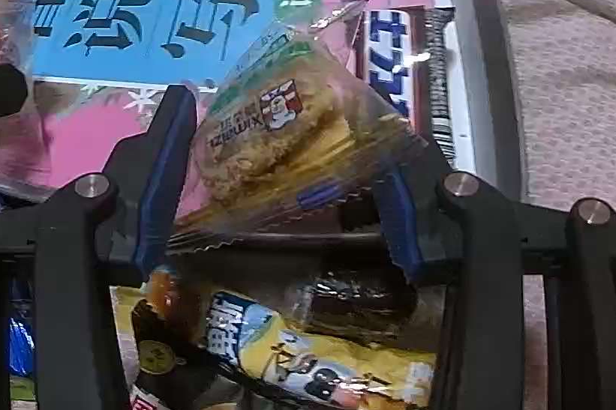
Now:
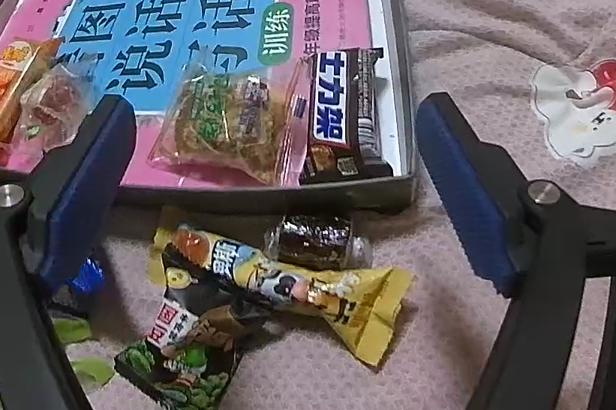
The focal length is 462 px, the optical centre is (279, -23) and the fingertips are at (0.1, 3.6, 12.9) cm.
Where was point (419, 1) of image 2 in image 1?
out of view
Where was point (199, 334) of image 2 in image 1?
out of view
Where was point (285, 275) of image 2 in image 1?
[322, 368]
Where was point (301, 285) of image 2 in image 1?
[348, 387]
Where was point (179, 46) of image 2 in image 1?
out of view
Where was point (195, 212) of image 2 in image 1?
[193, 249]
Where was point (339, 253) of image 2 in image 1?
[400, 325]
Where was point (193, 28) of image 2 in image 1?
out of view
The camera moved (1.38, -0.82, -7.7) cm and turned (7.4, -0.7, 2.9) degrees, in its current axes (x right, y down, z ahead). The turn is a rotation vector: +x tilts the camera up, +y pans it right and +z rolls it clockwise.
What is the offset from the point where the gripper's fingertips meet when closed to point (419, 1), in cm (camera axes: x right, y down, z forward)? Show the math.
In image 1: out of view, so can't triangulate
Depth ≈ 26.6 cm
Right of the camera ≈ 8.3 cm
Down from the camera ≈ 1.4 cm
Offset = (right, down, depth) − fingertips = (8.3, 1.4, 26.6) − (0.1, 3.6, 12.9) = (8.2, -2.2, 13.7) cm
Between the fingers? no
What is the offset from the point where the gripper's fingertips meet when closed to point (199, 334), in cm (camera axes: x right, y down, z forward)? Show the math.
In image 1: out of view, so can't triangulate
Depth ≈ 13.1 cm
Right of the camera ≈ -2.9 cm
Down from the camera ≈ 13.2 cm
Offset = (right, down, depth) − fingertips = (-2.9, 13.2, 13.1) − (0.1, 3.6, 12.9) = (-3.0, 9.6, 0.2) cm
Between the fingers? no
